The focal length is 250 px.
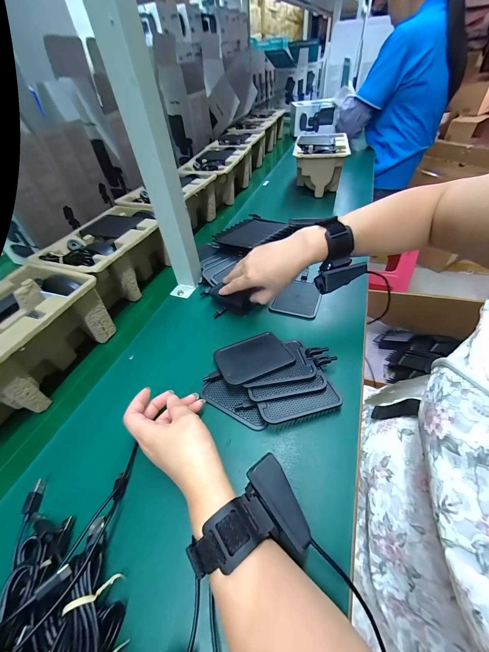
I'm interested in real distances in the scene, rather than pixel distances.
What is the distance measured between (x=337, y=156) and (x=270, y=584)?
0.795 m

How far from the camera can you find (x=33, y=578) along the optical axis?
20.5 cm

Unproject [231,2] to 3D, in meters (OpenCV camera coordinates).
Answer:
(-0.073, -1.904, 1.492)

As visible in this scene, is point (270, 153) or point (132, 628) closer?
point (132, 628)

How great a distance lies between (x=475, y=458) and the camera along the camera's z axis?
17.4cm

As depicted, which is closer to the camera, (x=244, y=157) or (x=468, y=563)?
(x=468, y=563)

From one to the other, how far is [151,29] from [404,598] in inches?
69.68

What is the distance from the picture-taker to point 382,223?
33.8 cm

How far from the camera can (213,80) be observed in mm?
1093

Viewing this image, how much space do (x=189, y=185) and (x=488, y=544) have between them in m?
0.692

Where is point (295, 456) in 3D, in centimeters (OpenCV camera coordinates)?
(5.5, 14.2, 27.8)

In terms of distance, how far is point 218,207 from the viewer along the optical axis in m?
0.731

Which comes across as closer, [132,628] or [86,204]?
[132,628]

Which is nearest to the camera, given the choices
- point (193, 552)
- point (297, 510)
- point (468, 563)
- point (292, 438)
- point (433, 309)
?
point (468, 563)

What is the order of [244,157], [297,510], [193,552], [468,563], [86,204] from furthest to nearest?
[244,157] > [86,204] > [297,510] > [193,552] > [468,563]

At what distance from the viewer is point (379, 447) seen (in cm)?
30.7

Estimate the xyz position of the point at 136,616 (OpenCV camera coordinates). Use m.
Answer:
(-0.088, 0.238, 0.210)

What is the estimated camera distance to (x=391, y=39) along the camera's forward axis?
78.8 centimetres

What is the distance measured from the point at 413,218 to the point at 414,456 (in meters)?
0.283

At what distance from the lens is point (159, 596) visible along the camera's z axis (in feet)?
0.732

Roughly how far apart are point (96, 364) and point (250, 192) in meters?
0.749

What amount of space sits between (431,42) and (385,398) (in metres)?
1.133

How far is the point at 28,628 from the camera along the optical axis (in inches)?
7.43
